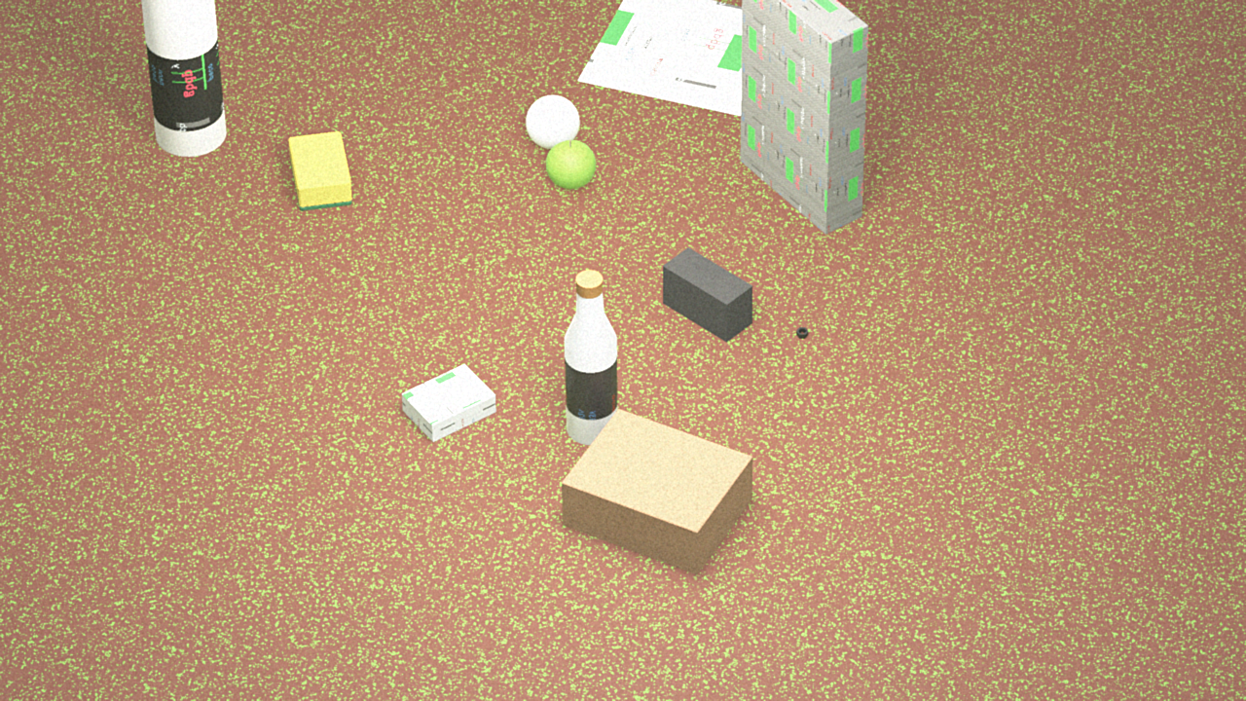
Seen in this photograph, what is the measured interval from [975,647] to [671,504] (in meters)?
0.377

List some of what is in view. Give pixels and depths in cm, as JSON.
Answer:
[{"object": "ball", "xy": [552, 121], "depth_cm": 546.0}, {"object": "block", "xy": [708, 294], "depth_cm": 521.6}]

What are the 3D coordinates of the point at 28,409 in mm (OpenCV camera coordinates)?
(-696, 69, 5168)

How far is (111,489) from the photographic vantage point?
5068 millimetres

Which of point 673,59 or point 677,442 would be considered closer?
point 677,442

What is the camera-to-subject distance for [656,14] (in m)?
5.705

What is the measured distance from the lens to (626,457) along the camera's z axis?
500.0cm

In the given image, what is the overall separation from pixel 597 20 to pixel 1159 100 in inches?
28.75

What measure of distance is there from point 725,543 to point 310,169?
794 mm

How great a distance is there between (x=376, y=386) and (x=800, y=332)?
1.670 feet

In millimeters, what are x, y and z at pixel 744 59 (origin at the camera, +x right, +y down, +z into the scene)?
(147, -353, 5371)

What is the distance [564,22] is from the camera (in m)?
5.694

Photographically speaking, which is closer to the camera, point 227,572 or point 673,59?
point 227,572

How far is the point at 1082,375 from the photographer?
17.036ft

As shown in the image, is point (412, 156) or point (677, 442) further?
point (412, 156)

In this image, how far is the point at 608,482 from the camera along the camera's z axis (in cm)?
497.0

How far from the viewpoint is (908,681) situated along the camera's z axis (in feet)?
15.859

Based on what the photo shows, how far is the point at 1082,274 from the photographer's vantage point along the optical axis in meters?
5.324
